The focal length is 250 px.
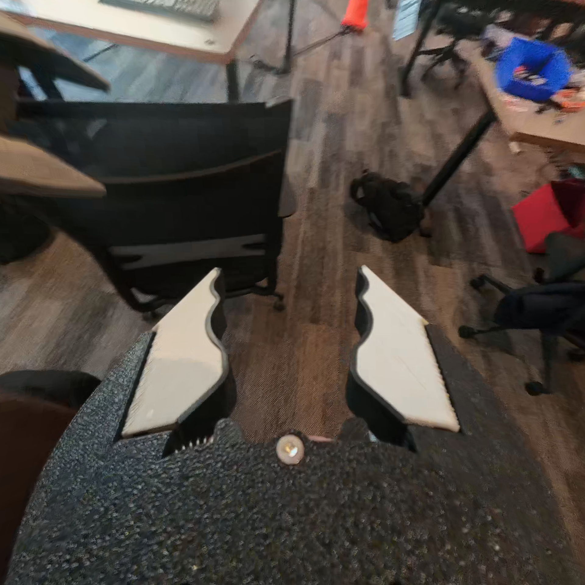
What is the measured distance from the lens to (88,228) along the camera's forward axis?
0.535 metres

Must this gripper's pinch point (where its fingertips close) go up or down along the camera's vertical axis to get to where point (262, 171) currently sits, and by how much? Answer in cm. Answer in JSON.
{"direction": "up", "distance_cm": 18.1}

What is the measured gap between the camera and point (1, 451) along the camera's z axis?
19.2 cm

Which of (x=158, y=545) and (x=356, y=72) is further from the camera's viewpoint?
(x=356, y=72)

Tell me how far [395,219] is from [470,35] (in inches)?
96.63

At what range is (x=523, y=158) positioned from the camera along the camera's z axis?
2166 mm

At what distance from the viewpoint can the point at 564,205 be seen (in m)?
1.690

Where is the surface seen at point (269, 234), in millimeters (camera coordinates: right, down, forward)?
(-63, -161, 686)

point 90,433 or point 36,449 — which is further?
point 36,449

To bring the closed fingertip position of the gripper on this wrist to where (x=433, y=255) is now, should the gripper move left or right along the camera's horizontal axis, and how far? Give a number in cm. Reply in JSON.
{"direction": "right", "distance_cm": 89.0}

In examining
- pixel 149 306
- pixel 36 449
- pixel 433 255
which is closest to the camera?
pixel 36 449

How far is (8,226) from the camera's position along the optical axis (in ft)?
3.621

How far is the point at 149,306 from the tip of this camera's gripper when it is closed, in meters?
0.825

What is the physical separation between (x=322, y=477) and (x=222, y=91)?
2786mm

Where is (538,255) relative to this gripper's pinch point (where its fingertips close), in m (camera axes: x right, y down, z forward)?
(1.651, -0.234, 1.494)

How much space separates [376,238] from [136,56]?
8.879 feet

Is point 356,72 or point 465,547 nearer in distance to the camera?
point 465,547

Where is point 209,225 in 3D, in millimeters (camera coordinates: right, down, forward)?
(-207, -168, 611)

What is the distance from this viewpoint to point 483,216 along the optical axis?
69.61 inches

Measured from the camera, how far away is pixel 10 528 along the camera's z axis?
157 mm

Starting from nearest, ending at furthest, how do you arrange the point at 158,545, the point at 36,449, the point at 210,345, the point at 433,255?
the point at 158,545 → the point at 210,345 → the point at 36,449 → the point at 433,255

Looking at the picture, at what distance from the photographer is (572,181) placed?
159.2cm

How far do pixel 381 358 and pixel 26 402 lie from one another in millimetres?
367

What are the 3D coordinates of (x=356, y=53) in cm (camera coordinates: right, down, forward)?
(71.3, -268.1, 275.6)

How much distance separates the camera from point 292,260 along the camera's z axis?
141.6 cm

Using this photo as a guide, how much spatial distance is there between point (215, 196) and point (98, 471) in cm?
51.2

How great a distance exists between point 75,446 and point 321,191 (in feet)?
5.980
